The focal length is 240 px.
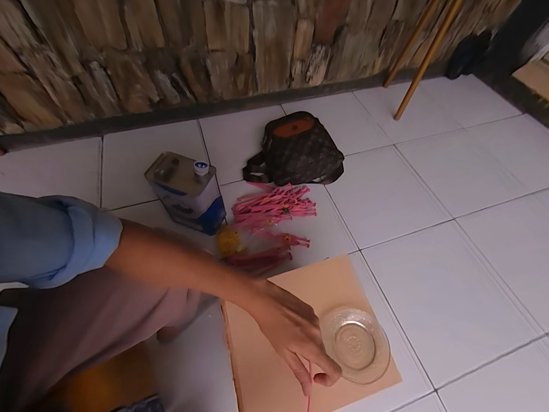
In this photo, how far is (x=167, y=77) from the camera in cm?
90.1

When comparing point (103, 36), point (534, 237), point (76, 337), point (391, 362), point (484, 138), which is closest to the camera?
point (76, 337)

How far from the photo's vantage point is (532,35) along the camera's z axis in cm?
111.0

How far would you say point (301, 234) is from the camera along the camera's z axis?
80.7 cm

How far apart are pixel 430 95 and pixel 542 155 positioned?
20.80 inches

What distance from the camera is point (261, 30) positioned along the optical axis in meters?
0.88

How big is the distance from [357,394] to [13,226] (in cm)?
50.3

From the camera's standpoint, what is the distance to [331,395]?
0.40 meters

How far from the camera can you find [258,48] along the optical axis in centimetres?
93.5

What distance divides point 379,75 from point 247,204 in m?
0.95

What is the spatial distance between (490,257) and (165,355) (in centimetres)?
127.7

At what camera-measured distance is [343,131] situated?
1.23 metres

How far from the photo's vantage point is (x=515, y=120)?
1146 mm

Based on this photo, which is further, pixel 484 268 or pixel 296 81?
pixel 296 81

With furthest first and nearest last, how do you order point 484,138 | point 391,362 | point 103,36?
point 484,138 > point 103,36 > point 391,362

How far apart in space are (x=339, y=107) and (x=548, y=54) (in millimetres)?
940

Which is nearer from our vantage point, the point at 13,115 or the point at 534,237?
the point at 13,115

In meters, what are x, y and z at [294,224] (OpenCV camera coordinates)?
(0.066, 0.062, 0.813)

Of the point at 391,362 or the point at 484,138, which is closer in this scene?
the point at 391,362

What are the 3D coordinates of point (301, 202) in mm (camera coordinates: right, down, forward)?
(92, -11, 828)

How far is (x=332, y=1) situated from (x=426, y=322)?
3.715ft

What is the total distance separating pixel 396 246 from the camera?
0.84 meters

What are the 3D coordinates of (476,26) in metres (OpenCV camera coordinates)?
(0.950, -0.844, 1.147)
